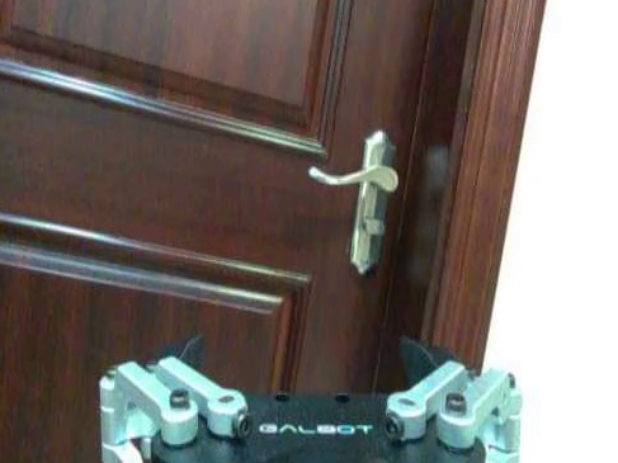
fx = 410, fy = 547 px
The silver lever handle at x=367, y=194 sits 59.5 centimeters from the camera.
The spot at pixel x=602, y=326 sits 57.3 centimeters from the camera.
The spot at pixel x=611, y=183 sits 56.1 centimeters from the camera.
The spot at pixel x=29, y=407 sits 52.2 centimeters from the camera.
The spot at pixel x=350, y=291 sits 61.1 centimeters from the camera.
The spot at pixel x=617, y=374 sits 57.4 centimeters from the camera.
